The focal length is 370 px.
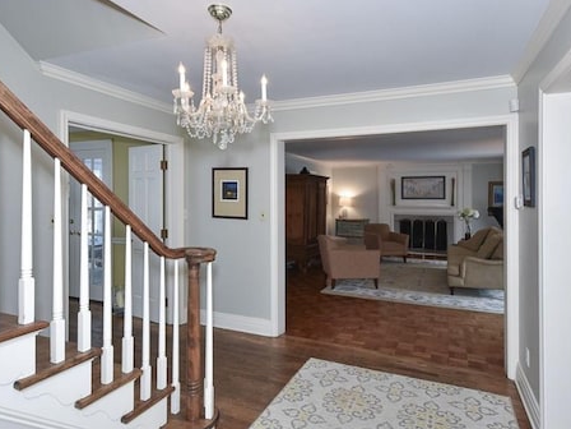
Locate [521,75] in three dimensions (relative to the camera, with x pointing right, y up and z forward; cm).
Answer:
(171, 99, 270)

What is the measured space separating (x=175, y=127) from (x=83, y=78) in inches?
42.9

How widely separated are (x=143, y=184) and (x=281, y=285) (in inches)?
77.1

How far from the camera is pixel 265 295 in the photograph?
384cm

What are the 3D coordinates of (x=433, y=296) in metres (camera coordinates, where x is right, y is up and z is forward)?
(2.18, -1.21, 5.36)

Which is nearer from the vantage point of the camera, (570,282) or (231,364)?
(570,282)

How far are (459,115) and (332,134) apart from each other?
1.11 metres

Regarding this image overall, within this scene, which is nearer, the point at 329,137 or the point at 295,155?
the point at 329,137

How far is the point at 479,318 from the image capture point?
437cm

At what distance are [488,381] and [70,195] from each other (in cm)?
518

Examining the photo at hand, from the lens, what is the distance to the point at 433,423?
7.40 feet

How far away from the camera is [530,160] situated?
231 centimetres

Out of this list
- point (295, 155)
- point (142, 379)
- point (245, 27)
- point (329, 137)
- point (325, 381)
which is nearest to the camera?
point (142, 379)

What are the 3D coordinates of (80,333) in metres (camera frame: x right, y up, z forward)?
(-0.85, -0.50, 1.56)

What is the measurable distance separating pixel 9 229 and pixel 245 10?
2.11m

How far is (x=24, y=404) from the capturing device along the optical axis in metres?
1.30

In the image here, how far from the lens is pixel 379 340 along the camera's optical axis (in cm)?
369

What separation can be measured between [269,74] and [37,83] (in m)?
1.71

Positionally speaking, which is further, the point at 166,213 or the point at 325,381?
the point at 166,213

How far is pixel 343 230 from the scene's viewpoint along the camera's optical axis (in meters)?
9.54

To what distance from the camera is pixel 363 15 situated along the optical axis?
6.82 feet

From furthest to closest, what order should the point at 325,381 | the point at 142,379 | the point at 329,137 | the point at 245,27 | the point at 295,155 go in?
the point at 295,155 → the point at 329,137 → the point at 325,381 → the point at 245,27 → the point at 142,379

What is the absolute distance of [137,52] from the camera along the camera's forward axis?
8.69 ft
